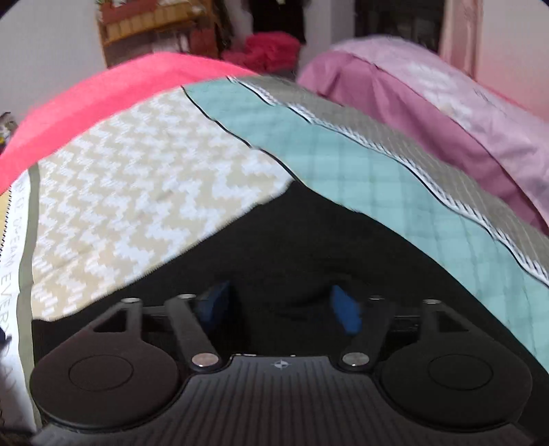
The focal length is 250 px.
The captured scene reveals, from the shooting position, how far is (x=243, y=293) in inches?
5.87

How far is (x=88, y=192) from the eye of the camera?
233 mm

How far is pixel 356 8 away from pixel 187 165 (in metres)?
1.818

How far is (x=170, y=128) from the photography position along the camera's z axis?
304 millimetres

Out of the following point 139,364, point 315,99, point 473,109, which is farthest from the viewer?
point 473,109

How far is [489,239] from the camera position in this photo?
158mm

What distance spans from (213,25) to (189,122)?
1.465 meters

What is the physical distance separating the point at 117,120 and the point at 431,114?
0.693 metres

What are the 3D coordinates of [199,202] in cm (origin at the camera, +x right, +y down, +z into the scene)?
(-7.0, -1.7, 21.3)

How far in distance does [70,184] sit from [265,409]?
0.340 meters

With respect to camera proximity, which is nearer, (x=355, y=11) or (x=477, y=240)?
(x=477, y=240)

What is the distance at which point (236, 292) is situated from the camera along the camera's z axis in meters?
0.150

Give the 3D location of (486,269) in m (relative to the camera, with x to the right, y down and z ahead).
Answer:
(0.155, 0.036, 0.144)

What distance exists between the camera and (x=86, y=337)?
2.11 inches

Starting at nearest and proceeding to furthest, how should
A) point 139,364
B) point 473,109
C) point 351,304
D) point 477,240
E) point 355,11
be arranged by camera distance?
point 139,364 < point 351,304 < point 477,240 < point 473,109 < point 355,11

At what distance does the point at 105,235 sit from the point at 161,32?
1580 millimetres

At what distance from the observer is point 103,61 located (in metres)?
1.073

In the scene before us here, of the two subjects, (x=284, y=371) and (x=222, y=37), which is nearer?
(x=284, y=371)

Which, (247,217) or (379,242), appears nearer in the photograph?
(379,242)

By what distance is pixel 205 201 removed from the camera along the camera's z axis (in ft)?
0.701

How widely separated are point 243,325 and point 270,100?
0.308 meters

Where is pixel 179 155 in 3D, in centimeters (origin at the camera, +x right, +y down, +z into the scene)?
(-11.3, -7.5, 26.6)

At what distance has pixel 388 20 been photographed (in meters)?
1.204
